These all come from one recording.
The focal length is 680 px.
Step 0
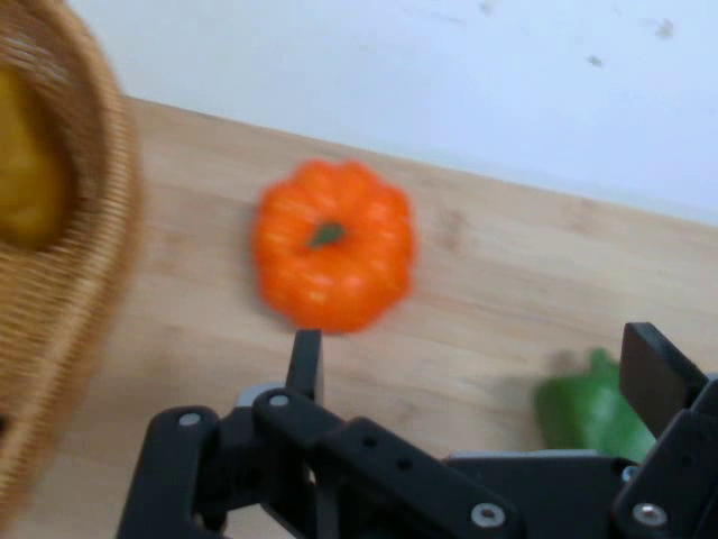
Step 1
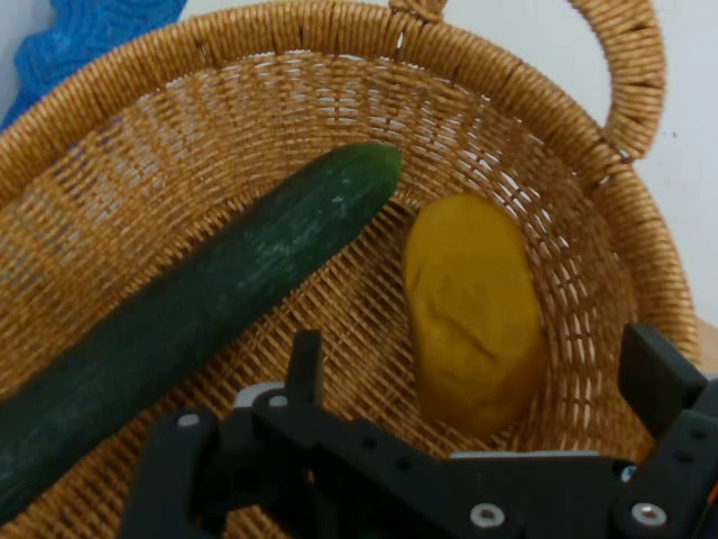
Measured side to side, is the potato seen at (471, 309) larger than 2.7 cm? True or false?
true
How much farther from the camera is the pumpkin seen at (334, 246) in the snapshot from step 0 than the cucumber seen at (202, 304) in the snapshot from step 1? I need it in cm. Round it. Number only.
4
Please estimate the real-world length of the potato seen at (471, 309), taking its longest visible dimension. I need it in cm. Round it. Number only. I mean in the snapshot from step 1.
9
